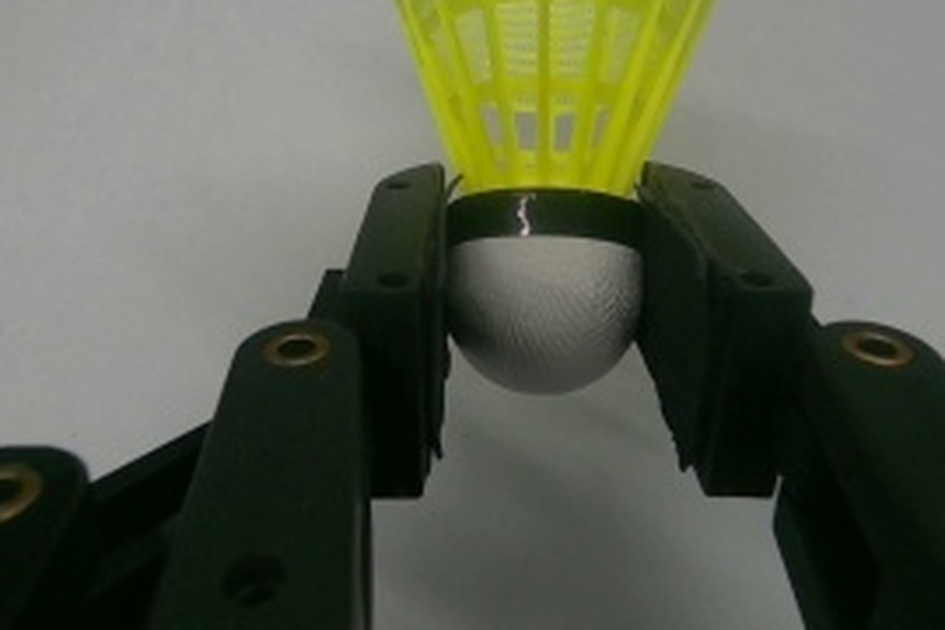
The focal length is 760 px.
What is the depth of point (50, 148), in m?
0.183
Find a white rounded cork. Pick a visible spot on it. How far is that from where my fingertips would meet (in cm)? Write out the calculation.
Where the fingertips would meet: at (542, 254), depth ≈ 11.2 cm
White rounded cork: at (540, 316), depth ≈ 9.0 cm
Forward = object depth - fingertip depth = 9.0 - 11.2 = -2.2 cm
Right of the fingertips ≈ -0.2 cm
Down from the fingertips ≈ 0.6 cm
Straight-line distance = √(forward² + right² + down²) = √((-2.2)² + (-0.2)² + 0.6²) = 2.3 cm
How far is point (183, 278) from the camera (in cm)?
15.9
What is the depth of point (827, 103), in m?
0.183
